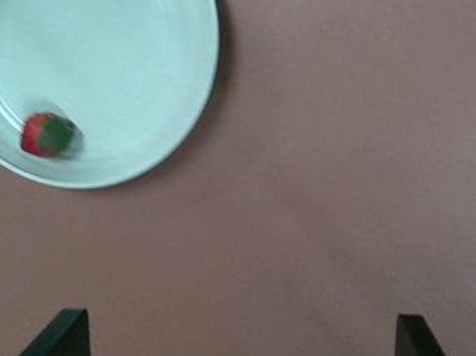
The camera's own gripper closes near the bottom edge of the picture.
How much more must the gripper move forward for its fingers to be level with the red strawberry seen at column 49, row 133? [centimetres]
17.9 centimetres
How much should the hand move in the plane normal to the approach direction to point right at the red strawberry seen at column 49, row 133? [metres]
0.138 metres to the left and 0.054 metres up
